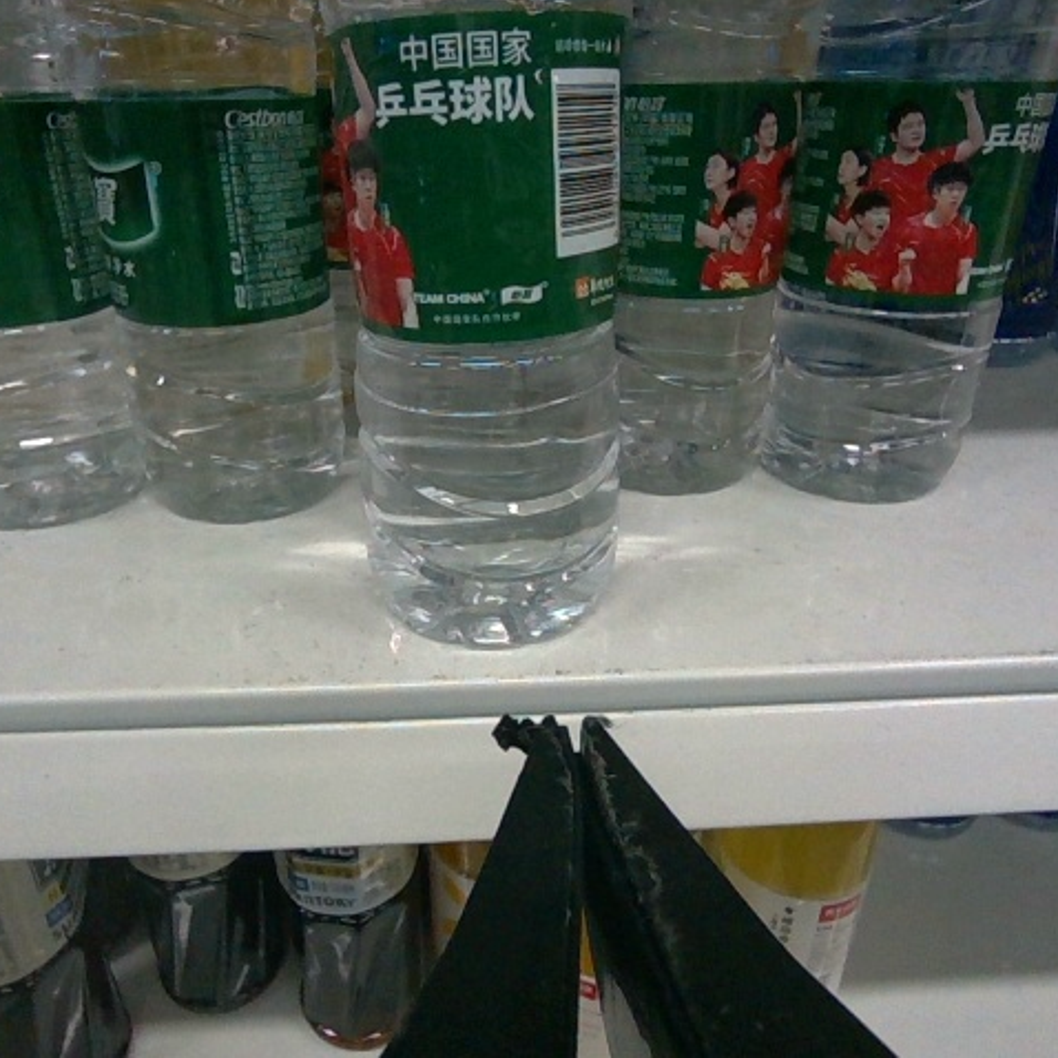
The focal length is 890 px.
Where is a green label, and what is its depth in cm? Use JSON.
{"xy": [476, 129], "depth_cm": 14.8}
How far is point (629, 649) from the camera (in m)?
0.211
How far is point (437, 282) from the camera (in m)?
0.161
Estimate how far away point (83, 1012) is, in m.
0.382
